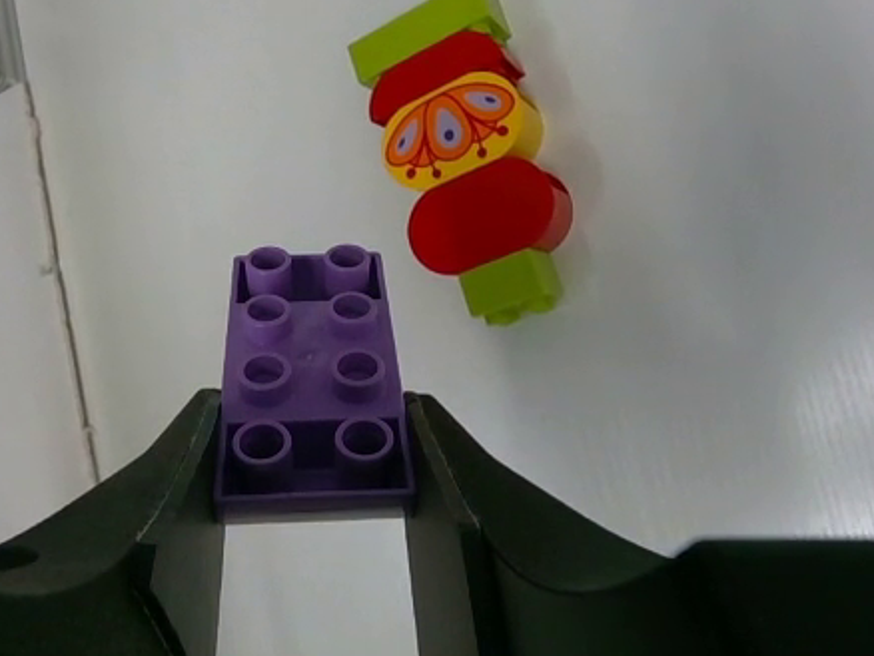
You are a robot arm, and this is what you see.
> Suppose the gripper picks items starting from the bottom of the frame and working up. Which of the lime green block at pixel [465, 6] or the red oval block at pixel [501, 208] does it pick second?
the lime green block
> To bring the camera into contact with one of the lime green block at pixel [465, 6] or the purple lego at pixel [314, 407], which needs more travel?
the lime green block
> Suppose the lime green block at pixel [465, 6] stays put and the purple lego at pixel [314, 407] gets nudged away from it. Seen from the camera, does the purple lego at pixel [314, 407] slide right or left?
left
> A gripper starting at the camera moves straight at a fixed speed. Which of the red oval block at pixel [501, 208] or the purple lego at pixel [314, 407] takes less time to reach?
the purple lego
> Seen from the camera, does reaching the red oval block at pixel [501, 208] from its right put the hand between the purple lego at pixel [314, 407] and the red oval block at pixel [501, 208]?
no
